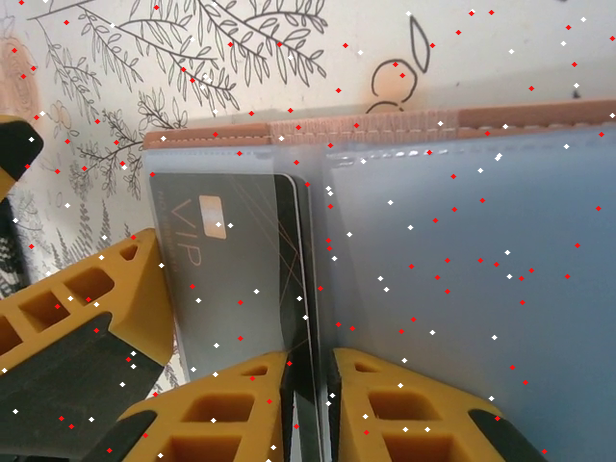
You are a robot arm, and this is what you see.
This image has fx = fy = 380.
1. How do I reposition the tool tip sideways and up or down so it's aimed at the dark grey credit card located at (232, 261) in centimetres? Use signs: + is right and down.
[-2.0, -2.2]
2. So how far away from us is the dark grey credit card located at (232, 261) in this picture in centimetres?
9.8
